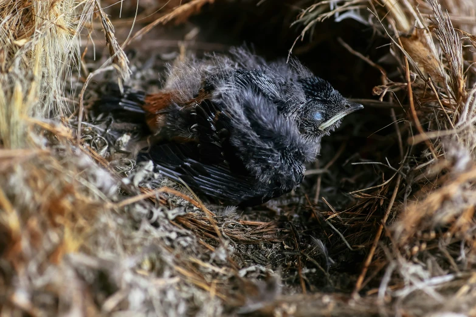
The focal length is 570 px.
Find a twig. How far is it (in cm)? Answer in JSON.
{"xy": [375, 240], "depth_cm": 15.7}
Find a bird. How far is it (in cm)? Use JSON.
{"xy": [234, 123], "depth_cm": 16.8}
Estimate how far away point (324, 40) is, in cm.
22.0
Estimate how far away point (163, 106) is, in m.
0.185
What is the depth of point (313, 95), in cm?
18.1
